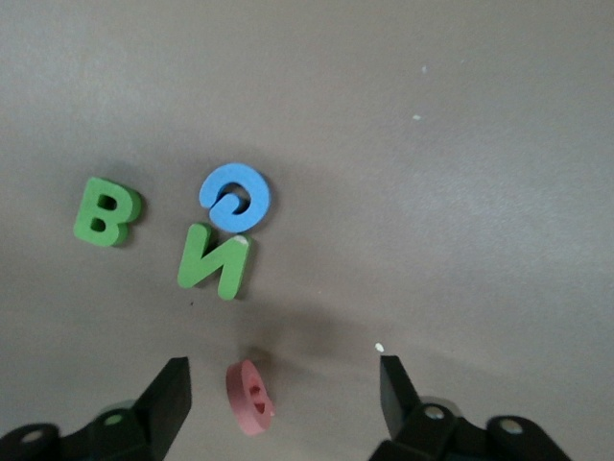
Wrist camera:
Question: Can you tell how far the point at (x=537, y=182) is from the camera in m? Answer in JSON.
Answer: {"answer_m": 0.173}

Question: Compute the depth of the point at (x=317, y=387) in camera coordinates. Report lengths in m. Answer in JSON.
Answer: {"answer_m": 0.188}

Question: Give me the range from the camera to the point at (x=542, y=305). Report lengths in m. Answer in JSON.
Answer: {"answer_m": 0.179}

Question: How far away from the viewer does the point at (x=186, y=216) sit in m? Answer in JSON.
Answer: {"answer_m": 0.182}

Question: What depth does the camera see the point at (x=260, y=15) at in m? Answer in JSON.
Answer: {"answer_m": 0.171}

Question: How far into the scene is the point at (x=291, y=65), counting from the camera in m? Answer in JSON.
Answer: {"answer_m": 0.173}

